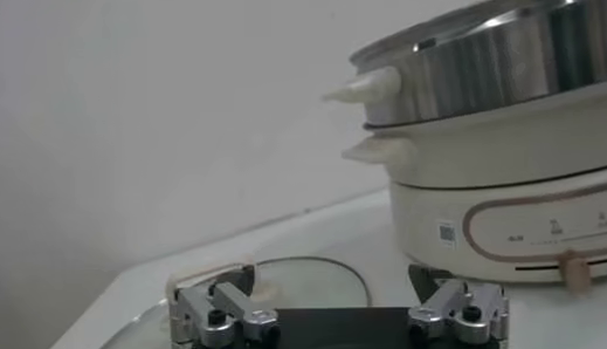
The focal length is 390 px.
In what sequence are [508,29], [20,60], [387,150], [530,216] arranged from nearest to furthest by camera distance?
[508,29], [530,216], [387,150], [20,60]

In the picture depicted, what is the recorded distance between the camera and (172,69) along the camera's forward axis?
0.651 metres

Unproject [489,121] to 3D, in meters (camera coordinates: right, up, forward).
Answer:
(0.132, 0.038, 0.270)

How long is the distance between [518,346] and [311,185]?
1.607 ft

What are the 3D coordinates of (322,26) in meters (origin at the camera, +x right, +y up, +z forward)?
(0.032, 0.254, 0.664)

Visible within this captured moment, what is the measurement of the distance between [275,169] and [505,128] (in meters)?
0.473

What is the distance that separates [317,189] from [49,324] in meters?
0.550

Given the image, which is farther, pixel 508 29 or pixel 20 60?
pixel 20 60

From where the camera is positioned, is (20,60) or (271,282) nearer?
(271,282)

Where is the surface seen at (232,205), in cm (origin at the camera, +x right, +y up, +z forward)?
(-12.9, -5.7, 70.2)

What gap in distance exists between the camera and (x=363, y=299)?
36.2 centimetres

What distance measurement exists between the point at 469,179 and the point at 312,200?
0.439 metres

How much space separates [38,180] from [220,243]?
32.5 centimetres

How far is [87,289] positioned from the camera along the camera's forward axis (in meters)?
0.699

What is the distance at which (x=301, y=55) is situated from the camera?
66.9 cm

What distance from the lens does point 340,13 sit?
66.3 cm

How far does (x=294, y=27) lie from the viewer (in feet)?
2.165

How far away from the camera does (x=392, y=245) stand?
46.8 cm

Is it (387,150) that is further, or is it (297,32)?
(297,32)

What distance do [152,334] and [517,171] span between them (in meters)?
0.391

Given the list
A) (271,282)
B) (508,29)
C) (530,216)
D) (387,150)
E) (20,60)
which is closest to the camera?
(508,29)

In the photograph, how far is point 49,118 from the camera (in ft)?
2.108

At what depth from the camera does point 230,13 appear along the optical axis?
64.6cm
